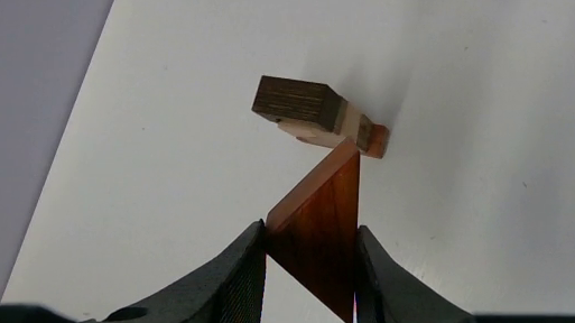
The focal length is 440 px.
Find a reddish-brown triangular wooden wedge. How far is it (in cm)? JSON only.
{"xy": [311, 224], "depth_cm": 13.4}
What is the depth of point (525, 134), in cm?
37.1
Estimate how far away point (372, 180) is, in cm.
41.9
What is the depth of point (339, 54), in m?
0.457
